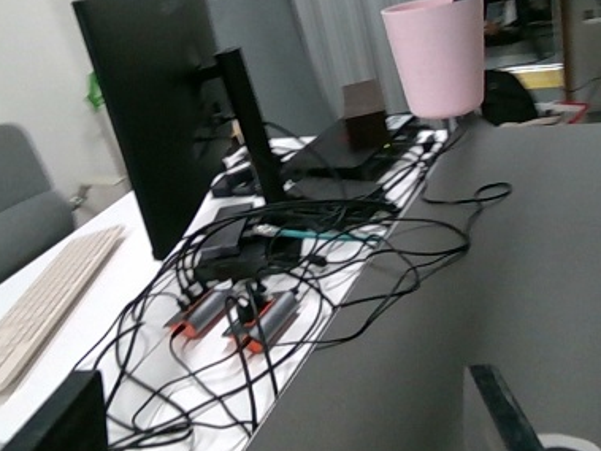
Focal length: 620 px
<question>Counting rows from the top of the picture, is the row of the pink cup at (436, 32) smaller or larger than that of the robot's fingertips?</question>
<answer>The row number is smaller for the pink cup at (436, 32).</answer>
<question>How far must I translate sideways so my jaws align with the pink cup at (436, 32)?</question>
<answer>It's 3.8 inches to the right.</answer>
